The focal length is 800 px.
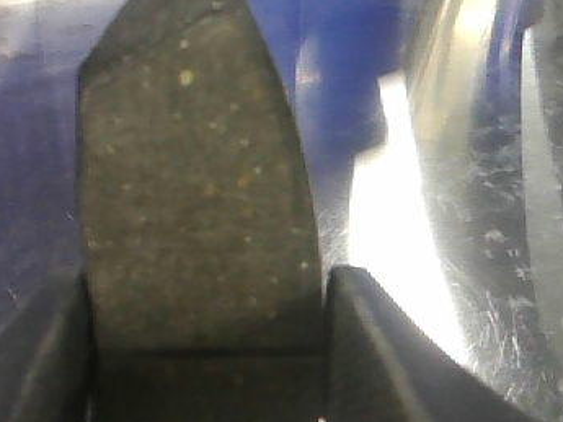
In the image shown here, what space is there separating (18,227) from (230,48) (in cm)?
31.4

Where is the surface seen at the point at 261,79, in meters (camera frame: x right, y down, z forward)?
(-0.003, -0.018, 0.107)

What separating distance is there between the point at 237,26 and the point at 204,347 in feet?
0.143

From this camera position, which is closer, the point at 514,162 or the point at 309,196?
the point at 309,196

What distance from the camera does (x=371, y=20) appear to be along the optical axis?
24.39 inches

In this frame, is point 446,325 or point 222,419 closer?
point 222,419

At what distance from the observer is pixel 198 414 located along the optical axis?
0.376 feet

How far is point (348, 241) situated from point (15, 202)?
0.176 meters

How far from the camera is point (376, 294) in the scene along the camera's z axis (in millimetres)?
111

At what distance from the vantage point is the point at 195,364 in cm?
11.1

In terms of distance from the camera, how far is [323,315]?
113mm

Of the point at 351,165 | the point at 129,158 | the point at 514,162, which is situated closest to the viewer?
the point at 129,158

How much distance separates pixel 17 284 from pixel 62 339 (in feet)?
0.950

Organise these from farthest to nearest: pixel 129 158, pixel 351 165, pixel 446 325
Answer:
pixel 351 165 → pixel 446 325 → pixel 129 158

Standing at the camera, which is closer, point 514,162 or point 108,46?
point 108,46

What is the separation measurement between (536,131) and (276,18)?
0.198 metres

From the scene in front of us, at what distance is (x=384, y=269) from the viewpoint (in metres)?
0.429

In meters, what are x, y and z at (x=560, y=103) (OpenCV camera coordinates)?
(0.194, -0.076, 0.581)

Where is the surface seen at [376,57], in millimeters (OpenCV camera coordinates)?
(68, -111, 582)

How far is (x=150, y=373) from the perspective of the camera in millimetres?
111

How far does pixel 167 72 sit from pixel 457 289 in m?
0.347

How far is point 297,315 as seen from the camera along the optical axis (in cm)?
11.2

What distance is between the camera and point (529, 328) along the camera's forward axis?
42.4 centimetres
